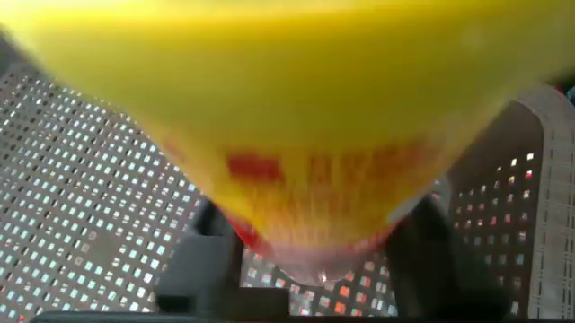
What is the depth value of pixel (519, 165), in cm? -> About 16.2 cm from the camera.
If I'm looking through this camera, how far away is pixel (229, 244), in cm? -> Roughly 9.4 cm.
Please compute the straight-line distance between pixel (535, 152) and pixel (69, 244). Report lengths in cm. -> That's roughly 33.4 cm.
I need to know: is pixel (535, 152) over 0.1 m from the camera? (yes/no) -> yes
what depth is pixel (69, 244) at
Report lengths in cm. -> Close to 24.8 cm.
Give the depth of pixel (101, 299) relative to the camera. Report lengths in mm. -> Around 232 mm.
